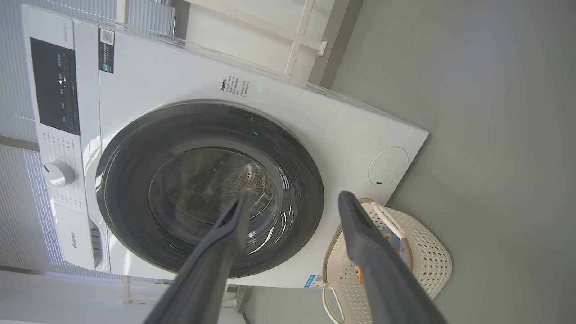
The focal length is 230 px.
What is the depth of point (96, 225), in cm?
50.0
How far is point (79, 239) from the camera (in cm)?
51.1
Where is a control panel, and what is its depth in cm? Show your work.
Pixel: (53, 85)
Edges: (52, 43), (57, 128)
Span in pixels = sqrt((57 - 52)^2 + (128 - 43)^2) = 85 px
Real span ≈ 14.7 cm
Distance = focal length * real span / span in pixels = 230 * 14.7 / 85 = 39.8 cm
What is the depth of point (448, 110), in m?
0.514
